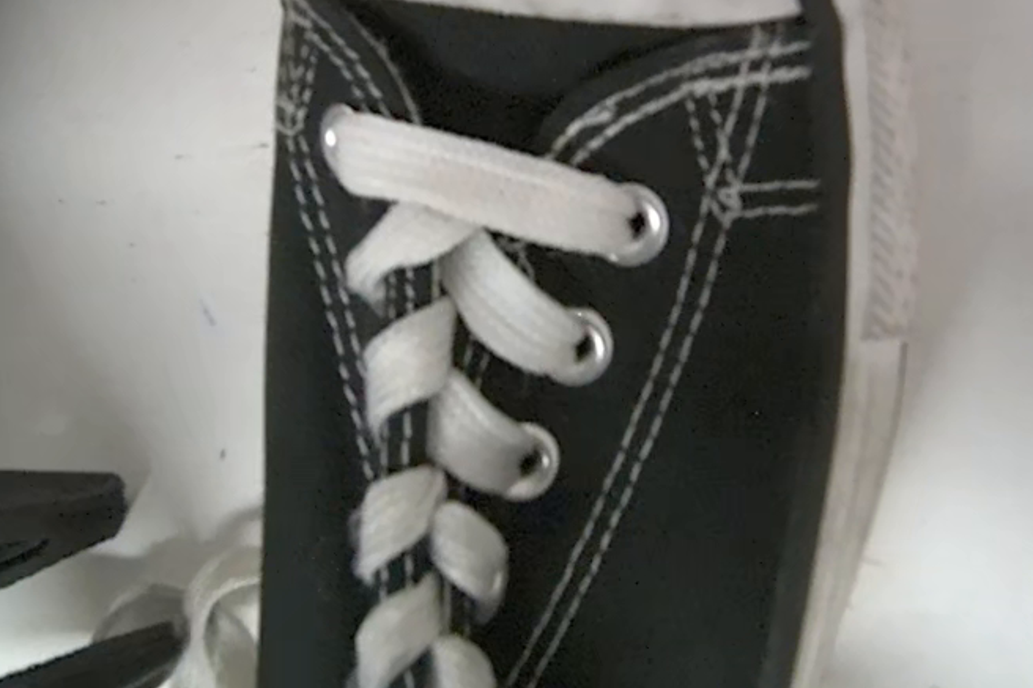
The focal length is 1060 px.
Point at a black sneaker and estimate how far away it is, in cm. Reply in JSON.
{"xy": [596, 252], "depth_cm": 12.3}
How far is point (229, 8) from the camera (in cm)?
18.7
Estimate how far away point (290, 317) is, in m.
0.14
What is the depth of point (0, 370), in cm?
20.8
